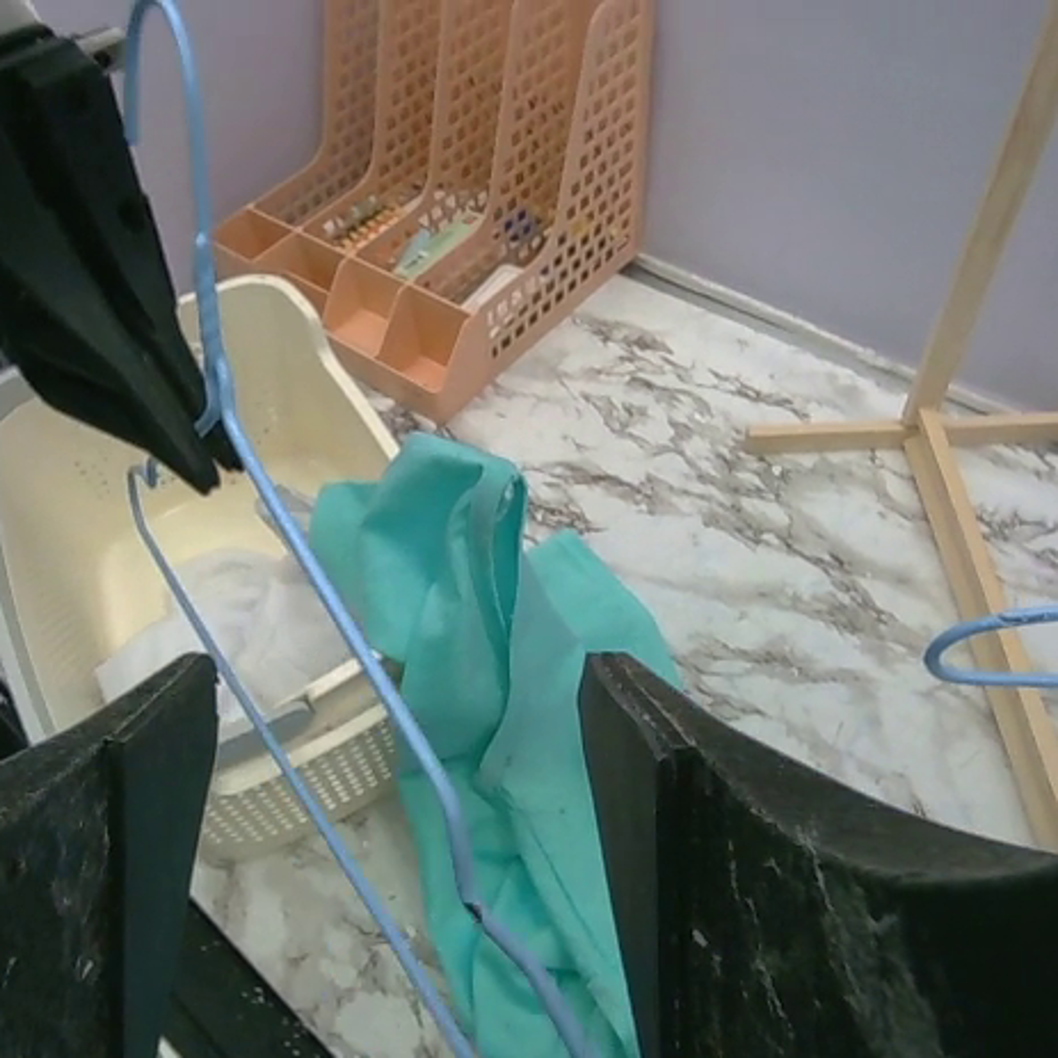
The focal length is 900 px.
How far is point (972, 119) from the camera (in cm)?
65.7
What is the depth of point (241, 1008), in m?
0.56
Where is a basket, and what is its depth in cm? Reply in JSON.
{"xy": [540, 147], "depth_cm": 87.9}
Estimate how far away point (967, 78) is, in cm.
64.2
